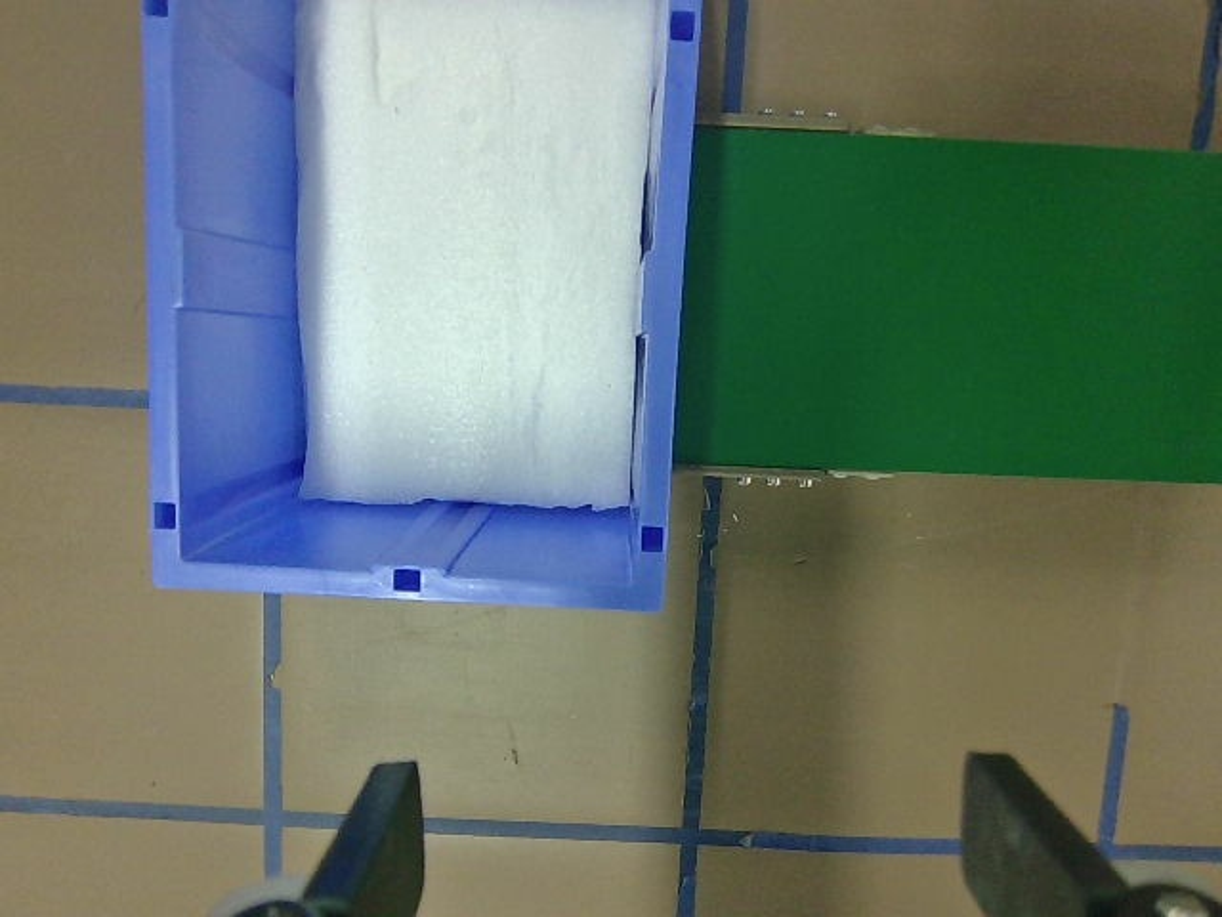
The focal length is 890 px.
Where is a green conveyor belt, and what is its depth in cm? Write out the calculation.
Pixel: (965, 306)
Edge pixels: (948, 470), (963, 141)
Span in pixels = sqrt((963 - 948)^2 + (470 - 141)^2) = 329 px
True span: about 14.6 cm
Depth = focal length * true span / span in pixels = 890 * 14.6 / 329 = 39.5 cm
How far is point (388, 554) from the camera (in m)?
0.370
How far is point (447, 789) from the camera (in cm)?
50.7
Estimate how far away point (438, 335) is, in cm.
43.8
